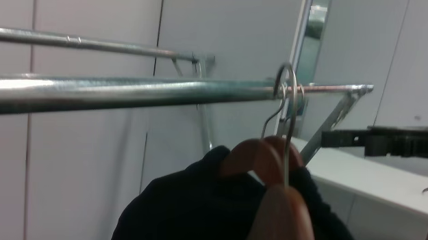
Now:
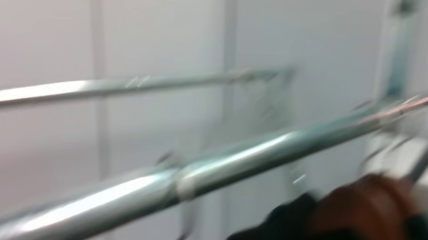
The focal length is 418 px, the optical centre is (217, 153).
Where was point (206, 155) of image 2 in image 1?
[142, 79]
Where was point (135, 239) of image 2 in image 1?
[40, 197]
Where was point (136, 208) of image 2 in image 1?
[91, 101]
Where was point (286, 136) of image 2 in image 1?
[199, 83]
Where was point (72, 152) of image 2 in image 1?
out of view
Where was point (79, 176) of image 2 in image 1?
out of view
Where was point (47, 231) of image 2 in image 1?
[33, 97]
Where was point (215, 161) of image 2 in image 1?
[148, 84]
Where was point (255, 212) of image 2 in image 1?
hidden
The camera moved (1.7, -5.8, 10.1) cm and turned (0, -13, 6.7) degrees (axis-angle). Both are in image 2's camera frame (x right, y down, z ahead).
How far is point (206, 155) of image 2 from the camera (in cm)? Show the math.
Match in image 1: (142, 79)
Lens distortion: small
With the camera's turn undone = (142, 79) rotated by (0, 13, -6.7) degrees = (229, 84)
Parallax in y = 84 - 155 = -71 px
Pixels from centre = 84 - 153 = -69 px
Depth = (focal length * move down - pixels from centre * move ahead) / parallax = (418 * (-5.8) - (-69) * 10.1) / (-71) = (-2424.4 - (-696.9)) / (-71) = -1727.5 / (-71) = 24.3 cm
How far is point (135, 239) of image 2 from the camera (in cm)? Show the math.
Match in image 1: (40, 197)
Lens distortion: small
With the camera's turn undone = (40, 197) rotated by (0, 13, -6.7) degrees = (149, 208)
Parallax in y = 208 - 239 = -31 px
Pixels from centre = 208 - 153 = 55 px
Depth = (focal length * move down - pixels from centre * move ahead) / parallax = (418 * (-5.8) - 55 * 10.1) / (-31) = (-2424.4 - 555.5) / (-31) = -2979.9 / (-31) = 96.1 cm
